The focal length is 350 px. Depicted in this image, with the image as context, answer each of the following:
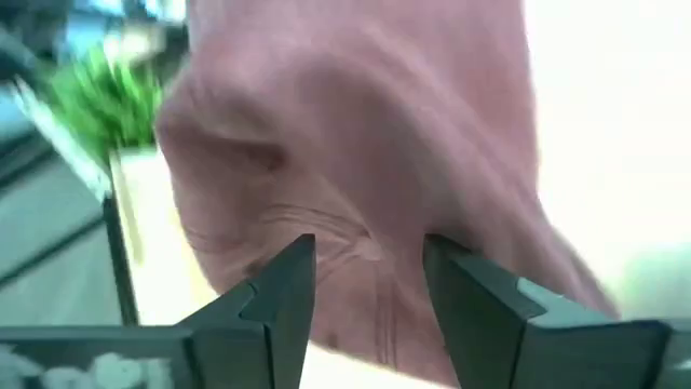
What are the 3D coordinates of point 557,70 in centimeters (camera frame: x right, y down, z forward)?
(21.8, -12.8, 35.6)

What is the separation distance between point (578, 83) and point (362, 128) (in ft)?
1.107

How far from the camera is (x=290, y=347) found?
7.5 cm

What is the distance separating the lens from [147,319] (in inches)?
14.76

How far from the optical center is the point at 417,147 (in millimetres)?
105

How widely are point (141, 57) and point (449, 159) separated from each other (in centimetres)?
56.5

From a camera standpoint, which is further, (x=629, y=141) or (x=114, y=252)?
(x=114, y=252)

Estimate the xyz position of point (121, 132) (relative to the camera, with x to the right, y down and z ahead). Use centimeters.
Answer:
(-22.5, -6.4, 35.1)

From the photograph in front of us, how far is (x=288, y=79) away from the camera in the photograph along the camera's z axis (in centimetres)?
11.4

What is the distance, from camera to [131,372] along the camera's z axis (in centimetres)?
3.5

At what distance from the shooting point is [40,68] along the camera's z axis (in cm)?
34.7

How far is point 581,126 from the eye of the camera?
330mm

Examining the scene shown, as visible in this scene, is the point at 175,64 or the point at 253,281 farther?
the point at 175,64

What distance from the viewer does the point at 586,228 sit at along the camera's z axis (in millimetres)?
296

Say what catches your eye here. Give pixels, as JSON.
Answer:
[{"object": "crown cloth", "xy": [362, 243]}]

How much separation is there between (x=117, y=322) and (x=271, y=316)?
41.7 centimetres

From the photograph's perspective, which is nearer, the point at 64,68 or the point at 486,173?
the point at 486,173

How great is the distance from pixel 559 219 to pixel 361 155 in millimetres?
265
